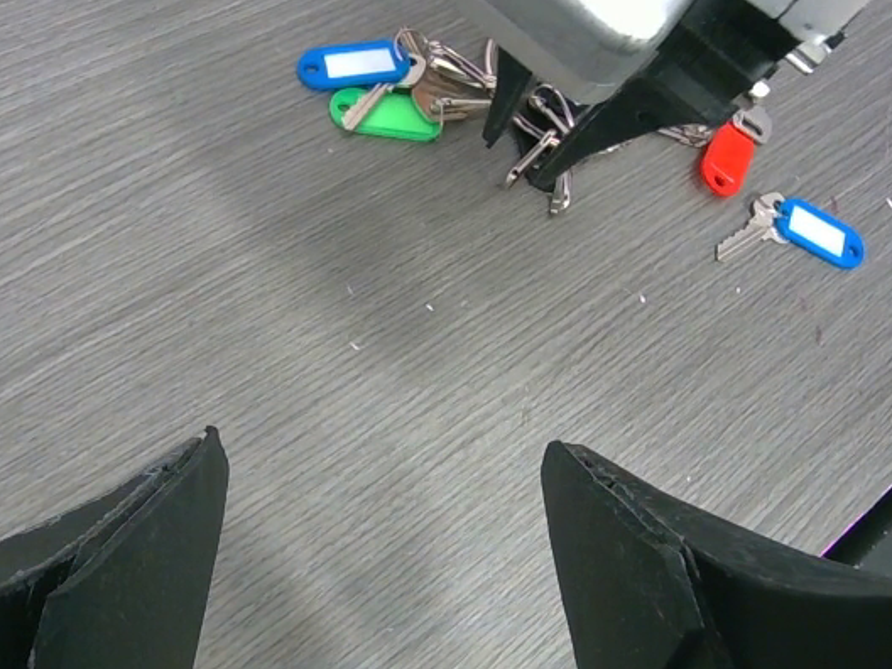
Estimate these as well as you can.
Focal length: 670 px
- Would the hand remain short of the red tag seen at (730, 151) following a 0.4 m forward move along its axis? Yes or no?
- No.
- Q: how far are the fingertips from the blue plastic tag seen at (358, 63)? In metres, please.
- I'd put it at 0.202 m.
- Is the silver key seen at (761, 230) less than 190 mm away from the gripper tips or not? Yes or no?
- No.
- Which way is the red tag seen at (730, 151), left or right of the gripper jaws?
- My answer: right.
